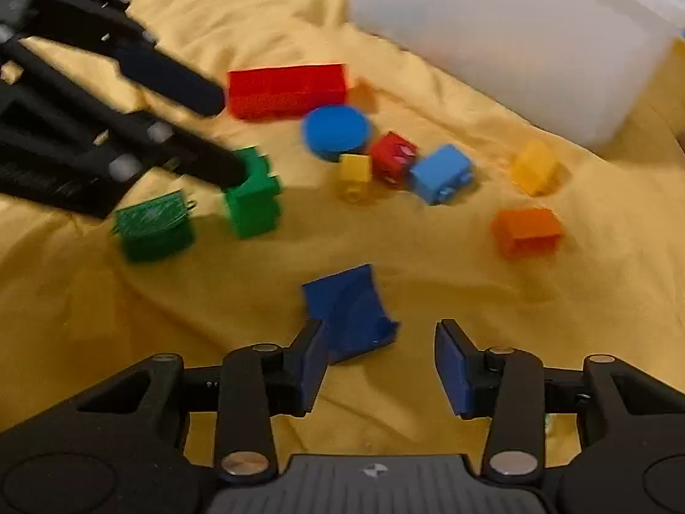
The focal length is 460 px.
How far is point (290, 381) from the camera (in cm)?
9.2
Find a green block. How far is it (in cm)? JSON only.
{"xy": [253, 197], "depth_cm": 18.9}
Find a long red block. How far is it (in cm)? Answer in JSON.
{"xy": [287, 89], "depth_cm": 25.3}
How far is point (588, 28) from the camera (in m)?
0.229
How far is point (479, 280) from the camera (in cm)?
21.2
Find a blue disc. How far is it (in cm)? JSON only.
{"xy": [336, 129], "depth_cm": 25.3}
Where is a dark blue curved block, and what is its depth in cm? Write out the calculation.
Location: (352, 311)
Opposite edges: (335, 274), (365, 354)
Span in pixels = sqrt((365 - 335)^2 + (354 - 274)^2) = 85 px
Actual span: about 3.6 cm
Depth = focal length * actual span / span in pixels = 460 * 3.6 / 85 = 19.5 cm
